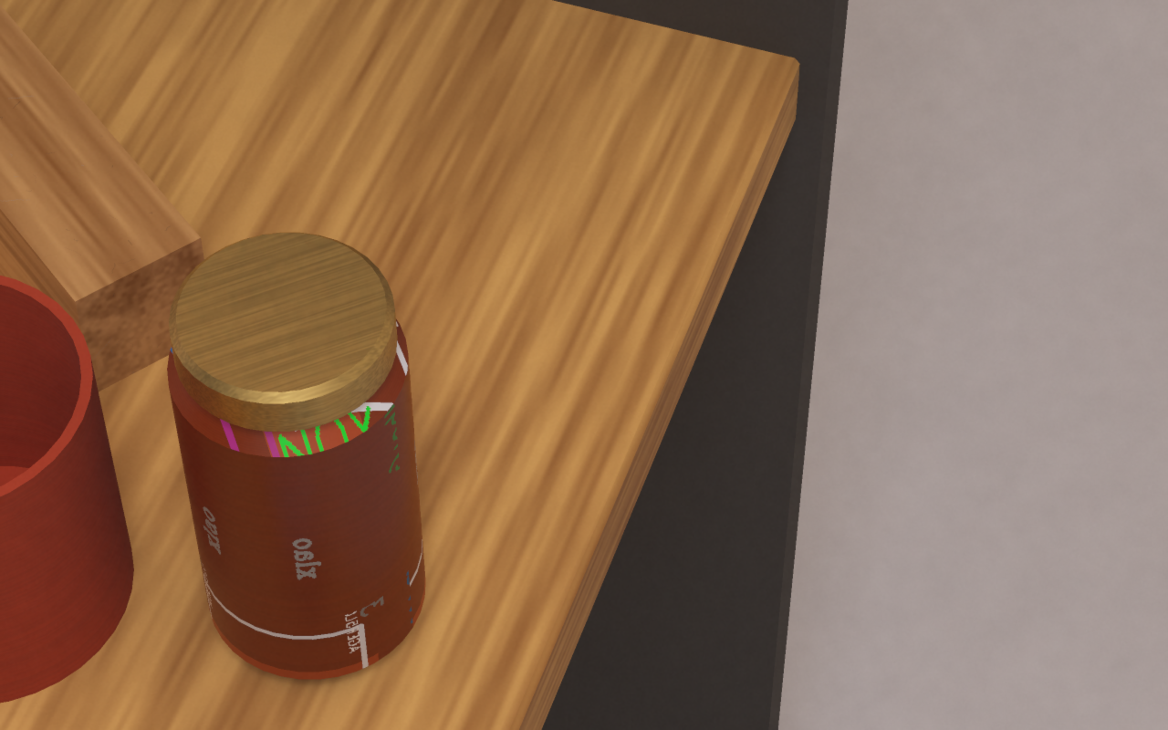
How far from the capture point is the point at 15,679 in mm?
773

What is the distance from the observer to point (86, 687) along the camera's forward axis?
2.566 feet

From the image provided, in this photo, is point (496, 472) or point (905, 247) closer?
point (496, 472)

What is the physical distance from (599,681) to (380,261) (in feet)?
1.41

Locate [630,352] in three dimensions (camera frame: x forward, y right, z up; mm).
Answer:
(858, 14, 4)

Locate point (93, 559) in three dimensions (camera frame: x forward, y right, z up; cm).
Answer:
(76.5, -13.2, -5.3)

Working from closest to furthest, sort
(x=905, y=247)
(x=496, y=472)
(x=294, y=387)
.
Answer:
(x=294, y=387)
(x=496, y=472)
(x=905, y=247)

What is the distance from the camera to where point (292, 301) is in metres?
0.71

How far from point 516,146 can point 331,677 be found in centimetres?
21.3

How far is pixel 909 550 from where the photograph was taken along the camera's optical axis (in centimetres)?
164.3

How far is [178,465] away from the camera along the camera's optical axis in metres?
0.83

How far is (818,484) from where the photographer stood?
1673 millimetres

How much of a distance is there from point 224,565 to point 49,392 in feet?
0.27

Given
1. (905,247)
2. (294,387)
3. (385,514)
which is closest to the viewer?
(294,387)

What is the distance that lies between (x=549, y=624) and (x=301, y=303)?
0.14 m

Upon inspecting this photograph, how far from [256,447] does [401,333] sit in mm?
50

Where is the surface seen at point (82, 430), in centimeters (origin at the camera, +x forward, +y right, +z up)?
(73.3, -13.0, -1.7)

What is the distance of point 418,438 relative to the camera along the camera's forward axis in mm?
838

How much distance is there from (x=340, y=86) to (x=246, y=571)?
0.24 m

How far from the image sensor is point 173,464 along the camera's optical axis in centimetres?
83.2

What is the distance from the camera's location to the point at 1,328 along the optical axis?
2.547 feet

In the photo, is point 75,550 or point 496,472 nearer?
point 75,550
